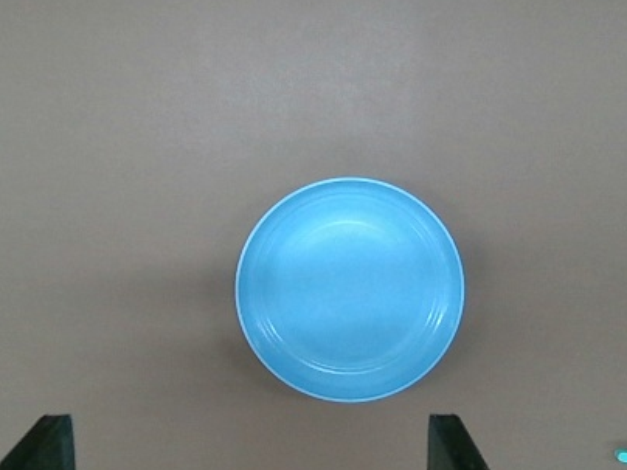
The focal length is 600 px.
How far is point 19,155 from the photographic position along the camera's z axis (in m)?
0.536

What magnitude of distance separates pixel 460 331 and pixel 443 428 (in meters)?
0.429

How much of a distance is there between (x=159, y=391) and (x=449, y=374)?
0.269m

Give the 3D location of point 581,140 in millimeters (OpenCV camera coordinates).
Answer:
(238, -85, 539)

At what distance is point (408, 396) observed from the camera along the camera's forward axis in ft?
1.853

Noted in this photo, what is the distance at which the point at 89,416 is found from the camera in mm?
565

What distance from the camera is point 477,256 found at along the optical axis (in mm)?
551

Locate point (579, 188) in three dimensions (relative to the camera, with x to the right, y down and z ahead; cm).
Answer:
(23.8, -4.2, 54.4)

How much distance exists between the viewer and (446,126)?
537 mm

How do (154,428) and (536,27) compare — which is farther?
(154,428)

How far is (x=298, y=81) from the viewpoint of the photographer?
0.530 m

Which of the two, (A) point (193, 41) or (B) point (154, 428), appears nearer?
(A) point (193, 41)

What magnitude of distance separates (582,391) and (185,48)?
1.565 feet

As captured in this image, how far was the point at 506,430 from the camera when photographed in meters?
0.570

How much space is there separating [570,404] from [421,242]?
0.206 m

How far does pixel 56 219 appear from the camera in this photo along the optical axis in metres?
0.543

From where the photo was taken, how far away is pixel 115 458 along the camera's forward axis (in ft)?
1.871

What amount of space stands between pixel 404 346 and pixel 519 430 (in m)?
0.136

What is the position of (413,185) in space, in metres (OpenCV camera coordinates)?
(0.090, -0.045, 0.543)

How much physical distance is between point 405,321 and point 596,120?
0.247m

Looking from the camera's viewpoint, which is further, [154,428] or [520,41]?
[154,428]
